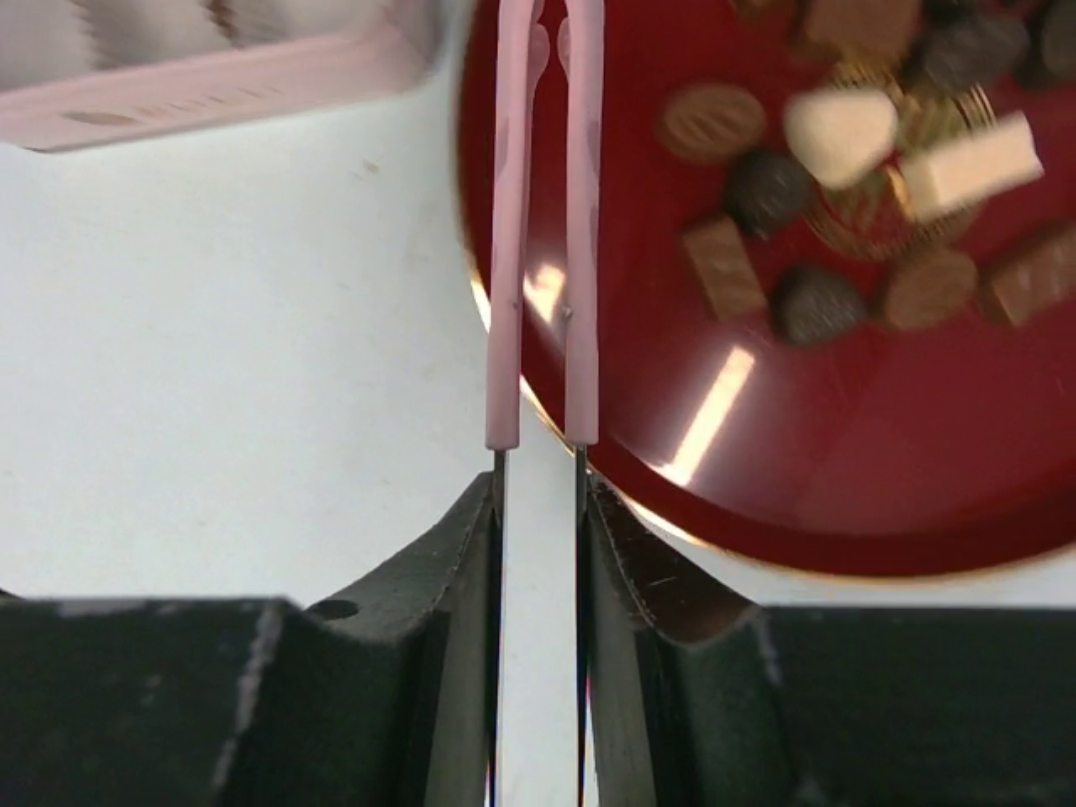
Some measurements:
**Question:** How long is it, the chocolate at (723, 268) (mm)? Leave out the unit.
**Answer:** 34

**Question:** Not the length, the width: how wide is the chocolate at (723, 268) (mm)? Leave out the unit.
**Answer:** 18

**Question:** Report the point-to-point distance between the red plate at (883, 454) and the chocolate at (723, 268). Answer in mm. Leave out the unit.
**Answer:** 98

